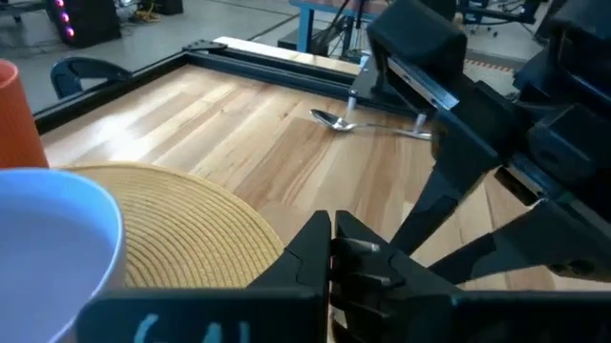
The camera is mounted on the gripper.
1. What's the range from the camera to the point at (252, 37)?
136.6 inches
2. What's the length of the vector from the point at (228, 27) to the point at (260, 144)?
154.6 inches
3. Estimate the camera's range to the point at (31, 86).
84.2 inches
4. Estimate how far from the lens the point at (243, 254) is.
10.1 inches
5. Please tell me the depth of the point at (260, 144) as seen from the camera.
15.4 inches
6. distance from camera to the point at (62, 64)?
17.1 inches
